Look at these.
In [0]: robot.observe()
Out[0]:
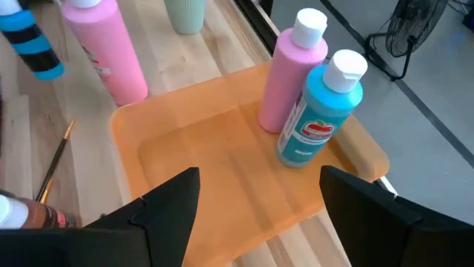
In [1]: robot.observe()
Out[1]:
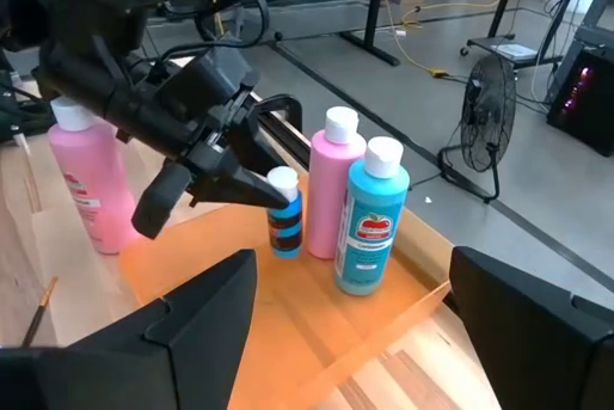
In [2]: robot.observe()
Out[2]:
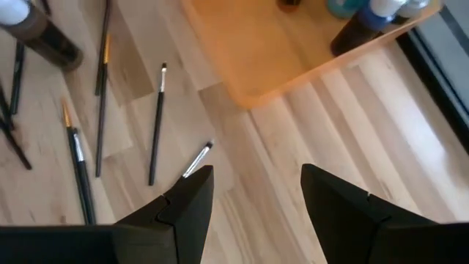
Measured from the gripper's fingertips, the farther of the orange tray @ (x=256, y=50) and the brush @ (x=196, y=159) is the orange tray.
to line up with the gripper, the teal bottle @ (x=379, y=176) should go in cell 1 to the left.
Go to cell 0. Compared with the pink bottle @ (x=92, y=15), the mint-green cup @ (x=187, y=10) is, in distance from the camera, farther.
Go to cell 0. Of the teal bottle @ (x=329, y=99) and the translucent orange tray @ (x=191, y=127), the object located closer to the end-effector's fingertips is the teal bottle.
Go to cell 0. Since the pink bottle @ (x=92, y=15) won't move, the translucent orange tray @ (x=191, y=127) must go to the left in the image to meet it.
